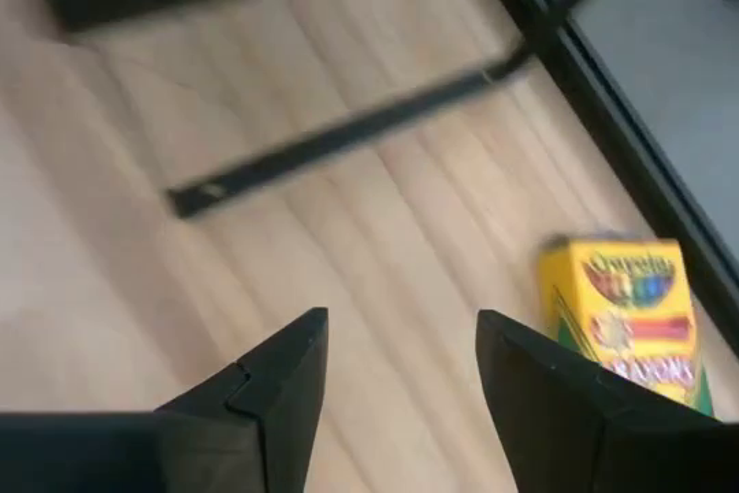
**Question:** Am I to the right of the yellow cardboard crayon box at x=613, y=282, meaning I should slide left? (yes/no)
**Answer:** No

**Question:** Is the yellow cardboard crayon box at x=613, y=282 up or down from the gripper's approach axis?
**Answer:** Down

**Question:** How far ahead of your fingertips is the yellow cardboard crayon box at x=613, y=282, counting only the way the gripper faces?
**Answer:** 10.7 centimetres

